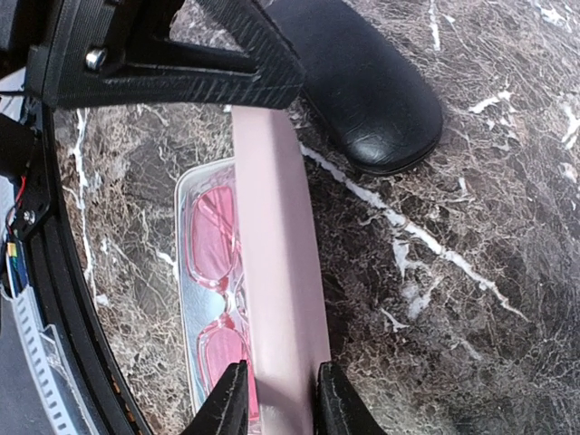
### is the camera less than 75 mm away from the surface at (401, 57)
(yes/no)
No

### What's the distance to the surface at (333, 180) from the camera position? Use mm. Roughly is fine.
179

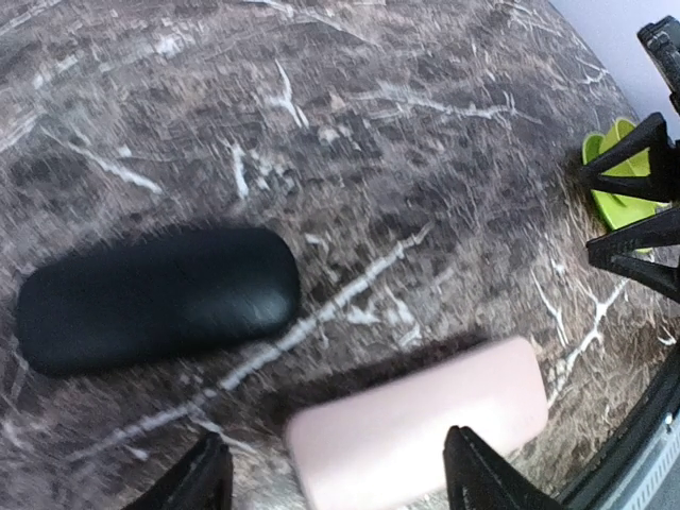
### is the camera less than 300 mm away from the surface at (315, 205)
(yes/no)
Yes

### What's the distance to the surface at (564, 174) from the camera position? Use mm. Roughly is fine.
318

